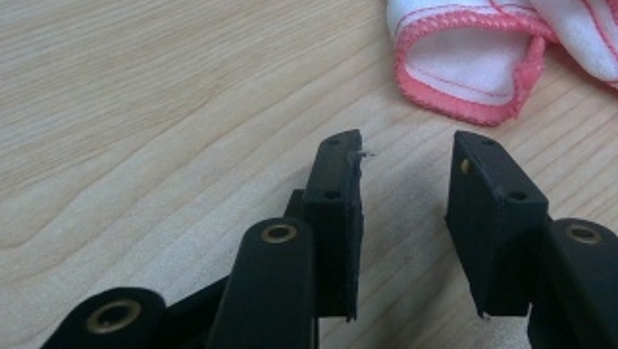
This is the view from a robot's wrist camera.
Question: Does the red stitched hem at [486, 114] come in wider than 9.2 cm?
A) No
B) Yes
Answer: A

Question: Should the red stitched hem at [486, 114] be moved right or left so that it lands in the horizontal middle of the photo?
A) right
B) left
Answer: B

